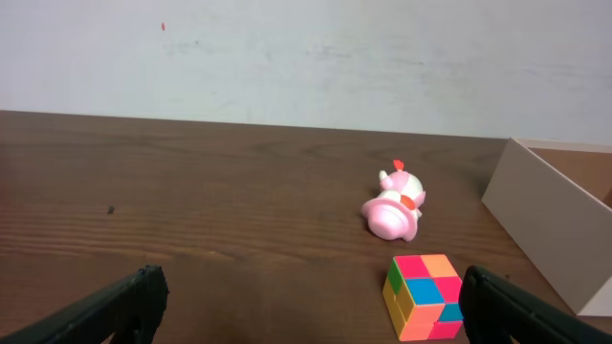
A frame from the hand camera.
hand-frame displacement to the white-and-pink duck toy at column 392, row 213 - 3.6 inches to the right, 4.6 inches down, 8.5 inches forward
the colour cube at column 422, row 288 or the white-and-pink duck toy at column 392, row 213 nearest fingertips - The colour cube
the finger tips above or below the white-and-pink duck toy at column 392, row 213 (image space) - Below
